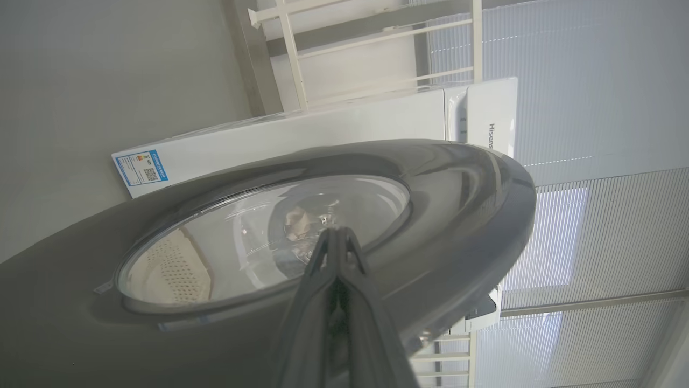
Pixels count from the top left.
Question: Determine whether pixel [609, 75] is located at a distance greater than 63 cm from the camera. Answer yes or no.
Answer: yes

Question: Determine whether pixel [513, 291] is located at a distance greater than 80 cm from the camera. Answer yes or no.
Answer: yes

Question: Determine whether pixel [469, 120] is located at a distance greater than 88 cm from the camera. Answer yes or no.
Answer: no

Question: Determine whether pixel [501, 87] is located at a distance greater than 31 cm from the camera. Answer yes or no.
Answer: yes

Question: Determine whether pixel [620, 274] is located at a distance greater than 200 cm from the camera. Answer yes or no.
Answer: no

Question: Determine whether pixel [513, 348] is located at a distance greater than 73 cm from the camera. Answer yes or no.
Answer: yes

